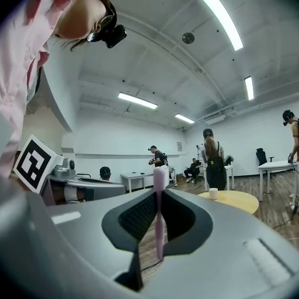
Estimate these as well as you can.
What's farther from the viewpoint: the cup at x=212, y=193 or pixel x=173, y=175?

pixel x=173, y=175

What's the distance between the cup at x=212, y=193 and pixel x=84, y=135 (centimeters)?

366 centimeters

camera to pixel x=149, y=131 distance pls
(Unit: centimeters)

410 centimeters

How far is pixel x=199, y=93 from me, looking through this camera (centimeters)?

258 centimeters

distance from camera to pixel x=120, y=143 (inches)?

133 inches

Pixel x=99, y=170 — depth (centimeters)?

289 centimeters

